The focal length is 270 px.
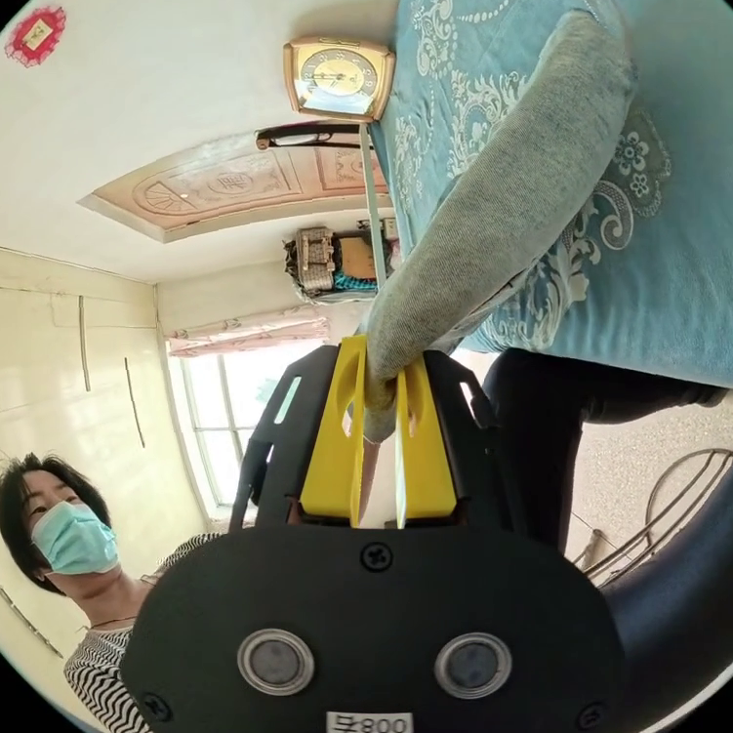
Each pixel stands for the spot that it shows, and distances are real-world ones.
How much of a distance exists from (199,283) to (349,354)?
122.36 inches

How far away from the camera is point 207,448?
3.161 metres

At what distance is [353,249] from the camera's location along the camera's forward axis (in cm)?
208.4

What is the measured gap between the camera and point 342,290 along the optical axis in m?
2.199

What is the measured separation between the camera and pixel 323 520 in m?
0.062

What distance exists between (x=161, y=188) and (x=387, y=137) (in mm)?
1296

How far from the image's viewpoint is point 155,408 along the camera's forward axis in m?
2.518

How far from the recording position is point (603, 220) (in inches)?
5.63

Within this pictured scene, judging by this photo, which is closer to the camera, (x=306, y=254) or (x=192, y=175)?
(x=192, y=175)

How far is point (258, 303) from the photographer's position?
259.1 cm

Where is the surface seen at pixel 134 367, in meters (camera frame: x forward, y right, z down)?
(2.222, -2.368, 0.054)

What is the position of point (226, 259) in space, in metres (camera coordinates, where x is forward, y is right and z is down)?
(2.236, -1.307, -0.969)

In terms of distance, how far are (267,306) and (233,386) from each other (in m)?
1.079

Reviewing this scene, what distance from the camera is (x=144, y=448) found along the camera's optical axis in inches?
88.52

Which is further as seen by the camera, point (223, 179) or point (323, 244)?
point (323, 244)

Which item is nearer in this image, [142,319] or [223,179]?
[223,179]

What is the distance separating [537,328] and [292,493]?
29.1 cm
